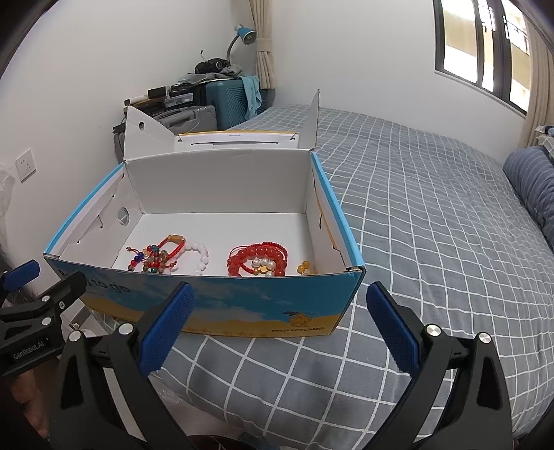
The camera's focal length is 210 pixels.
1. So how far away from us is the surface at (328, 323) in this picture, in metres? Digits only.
0.190
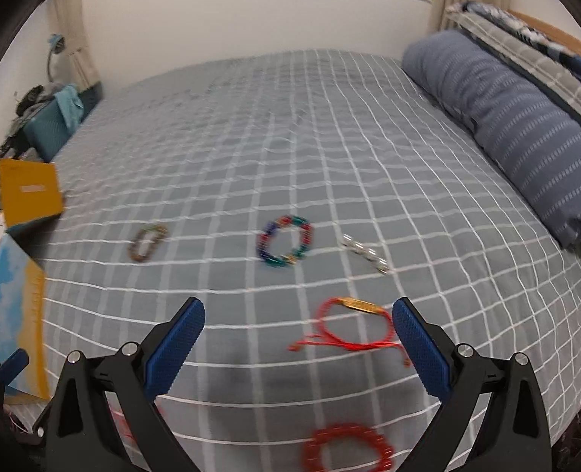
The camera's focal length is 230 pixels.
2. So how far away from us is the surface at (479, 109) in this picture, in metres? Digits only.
0.363
